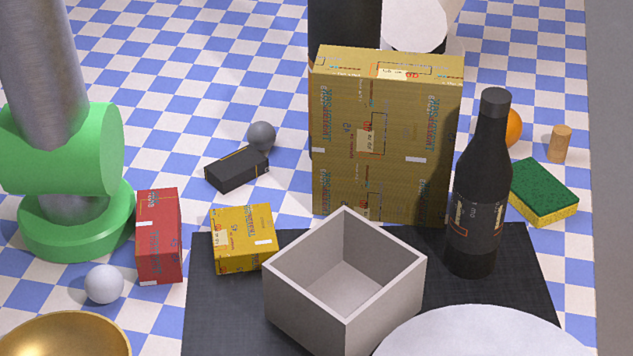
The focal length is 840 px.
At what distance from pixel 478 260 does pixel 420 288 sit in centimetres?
8.5

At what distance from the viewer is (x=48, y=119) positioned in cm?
86.4

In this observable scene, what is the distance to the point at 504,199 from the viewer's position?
882 mm

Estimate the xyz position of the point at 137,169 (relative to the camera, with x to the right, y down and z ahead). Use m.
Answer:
(-0.235, -0.011, 1.101)

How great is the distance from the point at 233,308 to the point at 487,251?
285 millimetres

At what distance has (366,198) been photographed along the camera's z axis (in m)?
1.001

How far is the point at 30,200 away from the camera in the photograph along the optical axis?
3.284 ft

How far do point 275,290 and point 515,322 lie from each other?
25.5cm

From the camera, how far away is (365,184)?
3.239 ft

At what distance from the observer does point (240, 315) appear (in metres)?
0.908

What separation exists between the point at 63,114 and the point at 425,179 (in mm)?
407

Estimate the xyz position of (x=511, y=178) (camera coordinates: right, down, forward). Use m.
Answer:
(0.202, 0.000, 0.871)

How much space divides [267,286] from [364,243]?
12.3cm

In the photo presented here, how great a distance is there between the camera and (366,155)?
37.78 inches

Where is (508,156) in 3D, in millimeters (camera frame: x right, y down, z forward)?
(198, -22, 865)

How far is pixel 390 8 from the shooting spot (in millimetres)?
1182

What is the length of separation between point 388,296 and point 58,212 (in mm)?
392

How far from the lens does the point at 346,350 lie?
32.31 inches
